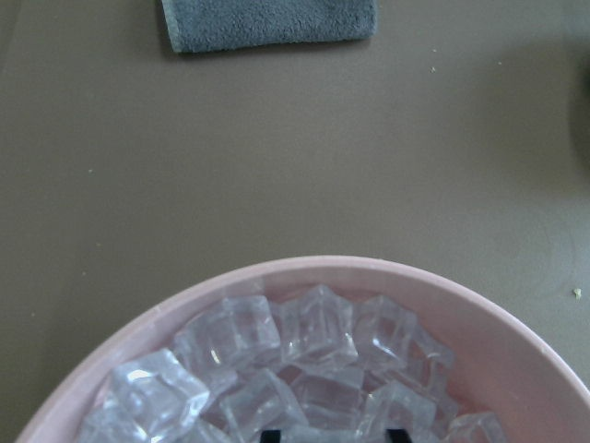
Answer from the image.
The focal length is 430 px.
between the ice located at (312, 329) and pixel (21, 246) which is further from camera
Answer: pixel (21, 246)
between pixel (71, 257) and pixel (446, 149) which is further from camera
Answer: pixel (446, 149)
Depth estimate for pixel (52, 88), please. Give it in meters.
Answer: around 0.233 metres
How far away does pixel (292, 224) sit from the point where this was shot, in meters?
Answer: around 0.235 metres
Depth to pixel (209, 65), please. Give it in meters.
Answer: around 0.248 metres
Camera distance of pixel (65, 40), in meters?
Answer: around 0.239 metres
